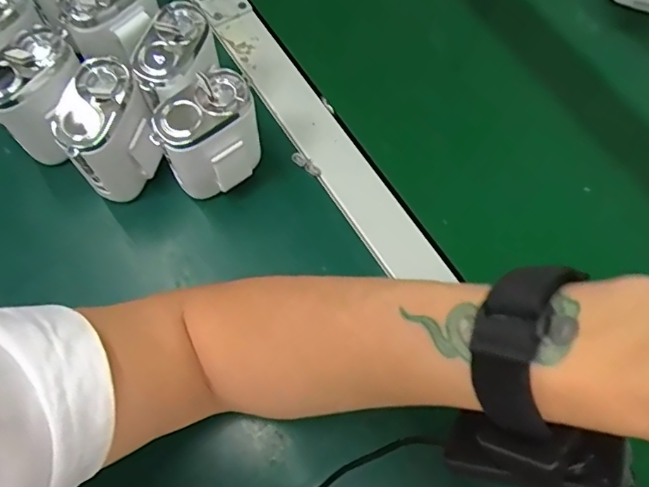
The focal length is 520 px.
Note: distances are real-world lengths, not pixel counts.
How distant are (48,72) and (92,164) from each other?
0.227ft

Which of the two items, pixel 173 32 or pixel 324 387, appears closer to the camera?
pixel 324 387

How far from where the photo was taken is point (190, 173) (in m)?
0.37

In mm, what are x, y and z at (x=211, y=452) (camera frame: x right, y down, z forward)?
(-73, 135, 337)

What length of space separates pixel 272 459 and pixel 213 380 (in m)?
0.10

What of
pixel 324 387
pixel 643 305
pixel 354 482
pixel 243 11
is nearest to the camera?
pixel 643 305

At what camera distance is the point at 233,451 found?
0.34m

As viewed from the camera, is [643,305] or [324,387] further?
[324,387]

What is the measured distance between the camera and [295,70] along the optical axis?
0.44m

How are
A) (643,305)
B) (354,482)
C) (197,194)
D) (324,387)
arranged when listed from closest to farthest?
(643,305) < (324,387) < (354,482) < (197,194)

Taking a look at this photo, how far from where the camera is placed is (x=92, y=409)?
0.21 m

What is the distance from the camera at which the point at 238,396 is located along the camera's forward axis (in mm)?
277

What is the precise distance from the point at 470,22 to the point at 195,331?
399mm

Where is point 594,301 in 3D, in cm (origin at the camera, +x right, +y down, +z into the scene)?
(9.4, 2.0, 18.3)

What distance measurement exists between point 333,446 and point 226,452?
2.72 inches

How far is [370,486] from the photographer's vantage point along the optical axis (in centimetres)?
33.7

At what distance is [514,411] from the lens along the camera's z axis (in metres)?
0.20

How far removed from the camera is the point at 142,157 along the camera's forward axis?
36.9 cm

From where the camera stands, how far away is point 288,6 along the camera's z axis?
50.0 cm

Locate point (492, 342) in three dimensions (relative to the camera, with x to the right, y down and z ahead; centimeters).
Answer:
(6.0, 3.6, 18.8)

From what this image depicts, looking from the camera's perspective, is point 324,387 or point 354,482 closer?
point 324,387

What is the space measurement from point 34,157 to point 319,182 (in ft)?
0.70

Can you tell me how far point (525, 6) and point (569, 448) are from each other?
0.43m
